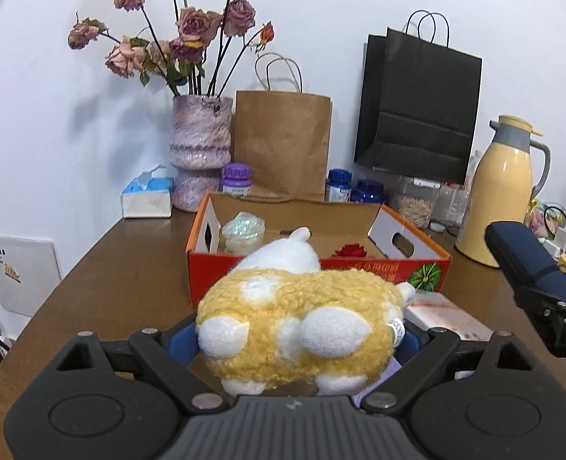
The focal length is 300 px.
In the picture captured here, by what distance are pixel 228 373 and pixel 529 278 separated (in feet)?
0.763

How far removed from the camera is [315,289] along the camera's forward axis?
0.106m

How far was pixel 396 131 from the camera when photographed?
566mm

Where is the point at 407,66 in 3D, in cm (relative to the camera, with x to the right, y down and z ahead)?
(25.9, -34.9, 52.2)

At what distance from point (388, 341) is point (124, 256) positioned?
0.407 m

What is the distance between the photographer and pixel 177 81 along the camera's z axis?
1.610 feet

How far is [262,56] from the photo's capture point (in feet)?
1.916

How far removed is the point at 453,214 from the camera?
76.4cm

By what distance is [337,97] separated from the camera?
2.086 feet

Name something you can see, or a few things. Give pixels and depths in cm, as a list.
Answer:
- desk (118, 278): 34.5 cm
- yellow-and-white plush toy (297, 326): 10.0 cm

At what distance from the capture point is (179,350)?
104 millimetres

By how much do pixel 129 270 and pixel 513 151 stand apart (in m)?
0.694

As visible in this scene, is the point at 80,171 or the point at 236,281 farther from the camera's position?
the point at 80,171

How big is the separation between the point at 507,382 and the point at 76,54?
35.38 inches

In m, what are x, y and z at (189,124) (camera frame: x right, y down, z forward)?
(-0.177, -0.198, 0.517)

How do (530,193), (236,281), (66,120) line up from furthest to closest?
(66,120), (530,193), (236,281)

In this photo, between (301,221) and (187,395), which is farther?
(301,221)

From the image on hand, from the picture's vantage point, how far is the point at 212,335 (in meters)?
0.101
